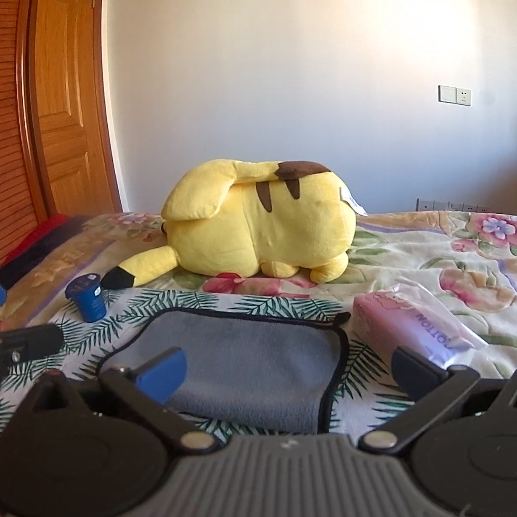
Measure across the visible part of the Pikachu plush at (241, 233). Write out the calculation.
Actual size ≈ 21.7 cm
Opposite edges: (241, 161), (242, 277)
Size in the image = √((242 - 241)² + (277 - 161)²) = 116 px
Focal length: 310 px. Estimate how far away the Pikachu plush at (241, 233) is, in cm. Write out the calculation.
Depth = focal length · actual size / size in the image = 310 · 21.7 / 116 = 58.0 cm
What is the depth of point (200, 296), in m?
0.503
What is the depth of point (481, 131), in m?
1.176
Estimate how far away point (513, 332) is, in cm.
39.6
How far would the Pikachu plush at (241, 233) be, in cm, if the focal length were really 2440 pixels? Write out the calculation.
Depth = focal length · actual size / size in the image = 2440 · 21.7 / 116 = 456.4 cm
